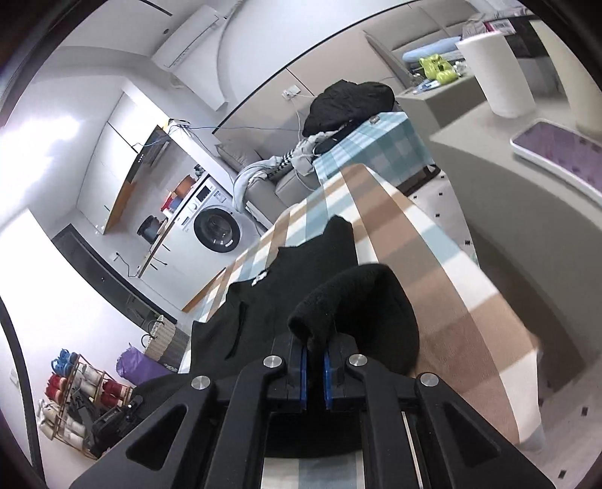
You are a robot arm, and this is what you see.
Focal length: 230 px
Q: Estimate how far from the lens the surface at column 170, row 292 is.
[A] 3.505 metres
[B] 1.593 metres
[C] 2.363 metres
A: [C]
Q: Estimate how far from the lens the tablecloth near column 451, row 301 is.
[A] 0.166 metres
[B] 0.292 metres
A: [A]
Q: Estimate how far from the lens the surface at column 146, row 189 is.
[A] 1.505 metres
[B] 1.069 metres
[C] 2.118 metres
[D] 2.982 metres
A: [C]
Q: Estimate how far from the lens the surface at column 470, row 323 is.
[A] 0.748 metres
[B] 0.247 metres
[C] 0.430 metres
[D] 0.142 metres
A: [D]
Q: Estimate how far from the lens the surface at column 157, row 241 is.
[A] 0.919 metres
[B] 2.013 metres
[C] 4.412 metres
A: [B]
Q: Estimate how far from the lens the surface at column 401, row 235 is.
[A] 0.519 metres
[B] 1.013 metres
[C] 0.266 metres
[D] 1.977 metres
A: [C]
